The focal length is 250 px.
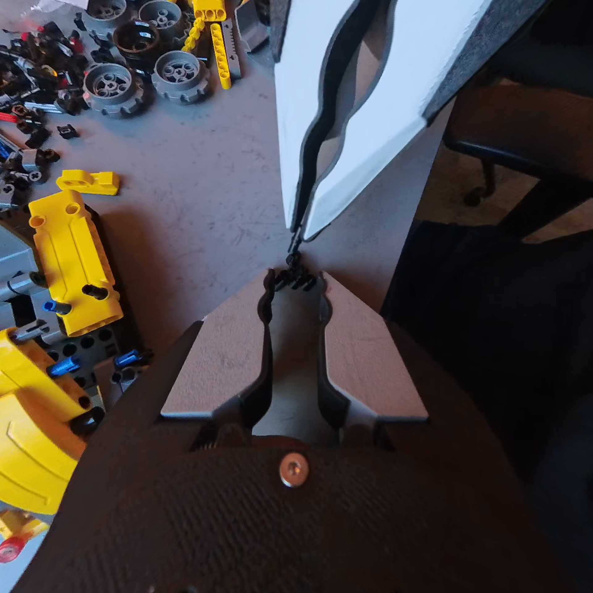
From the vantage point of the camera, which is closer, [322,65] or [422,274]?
[322,65]

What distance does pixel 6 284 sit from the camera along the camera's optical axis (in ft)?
0.346

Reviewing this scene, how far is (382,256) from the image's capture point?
162mm

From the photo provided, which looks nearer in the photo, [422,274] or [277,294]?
[277,294]

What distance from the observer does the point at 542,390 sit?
0.118m

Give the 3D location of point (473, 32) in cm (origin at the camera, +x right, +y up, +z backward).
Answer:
(5.0, 7.5, -7.1)

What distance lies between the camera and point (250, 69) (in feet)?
0.635

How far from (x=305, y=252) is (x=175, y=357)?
10.4 centimetres

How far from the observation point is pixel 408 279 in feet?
0.780

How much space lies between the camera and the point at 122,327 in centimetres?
12.7

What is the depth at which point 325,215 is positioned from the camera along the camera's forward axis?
0.111 meters

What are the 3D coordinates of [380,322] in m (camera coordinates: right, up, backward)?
(0.032, -0.010, -0.094)

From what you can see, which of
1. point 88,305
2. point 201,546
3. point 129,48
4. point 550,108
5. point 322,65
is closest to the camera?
point 201,546

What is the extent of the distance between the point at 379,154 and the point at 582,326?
0.129 m

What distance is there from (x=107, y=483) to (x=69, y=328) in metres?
0.090

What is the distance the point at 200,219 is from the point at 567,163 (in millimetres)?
327

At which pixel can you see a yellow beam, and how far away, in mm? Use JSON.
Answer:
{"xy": [221, 54], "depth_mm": 186}

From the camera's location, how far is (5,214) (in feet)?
0.425

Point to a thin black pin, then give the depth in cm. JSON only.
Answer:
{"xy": [296, 244], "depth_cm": 13.1}
